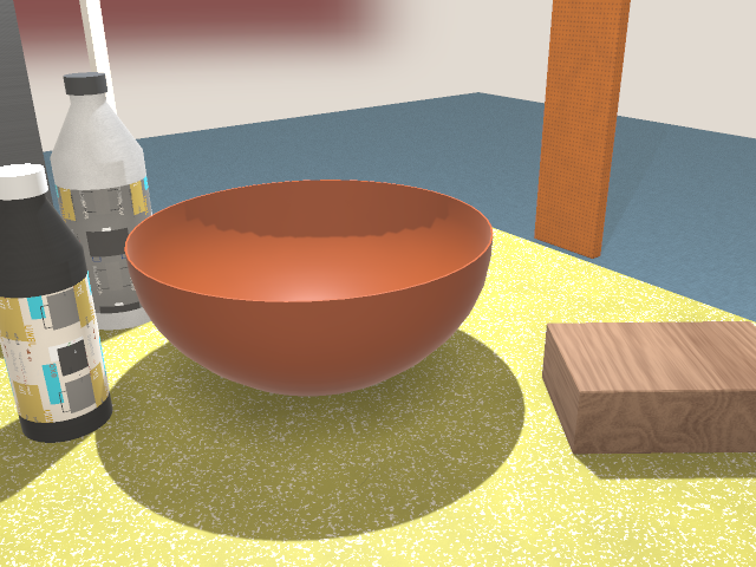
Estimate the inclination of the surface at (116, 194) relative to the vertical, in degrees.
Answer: 0
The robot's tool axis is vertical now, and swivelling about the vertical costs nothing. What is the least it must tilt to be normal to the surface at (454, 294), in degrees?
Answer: 84
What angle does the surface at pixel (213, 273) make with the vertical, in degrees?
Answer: 36
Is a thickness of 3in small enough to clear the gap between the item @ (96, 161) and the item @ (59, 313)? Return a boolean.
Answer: True
